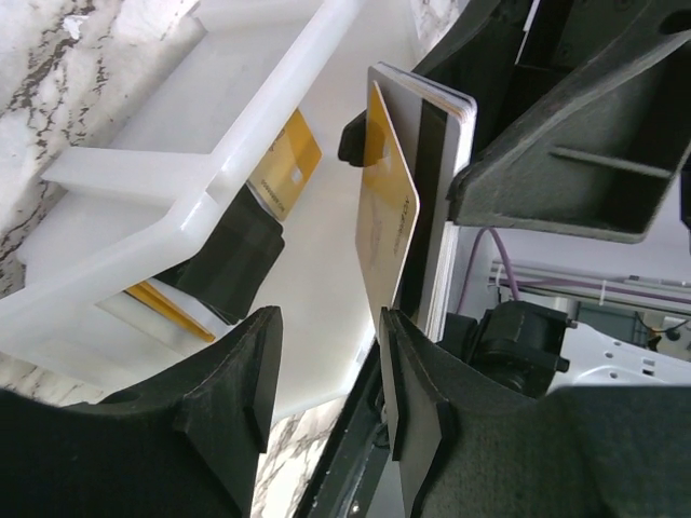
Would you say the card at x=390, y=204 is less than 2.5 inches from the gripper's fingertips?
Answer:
yes
